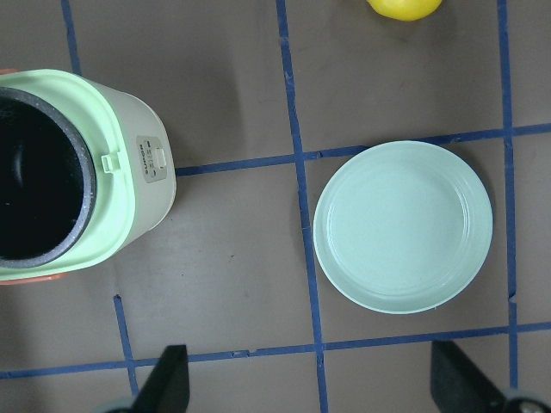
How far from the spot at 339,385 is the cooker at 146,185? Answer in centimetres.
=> approximately 35.4 cm
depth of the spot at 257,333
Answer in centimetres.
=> approximately 51.0 cm
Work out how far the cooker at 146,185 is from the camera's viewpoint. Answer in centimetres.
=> approximately 35.6 cm
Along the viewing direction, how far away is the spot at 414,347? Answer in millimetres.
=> approximately 502 mm
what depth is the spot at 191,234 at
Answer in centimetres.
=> approximately 49.4 cm
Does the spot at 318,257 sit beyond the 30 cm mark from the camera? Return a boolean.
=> true
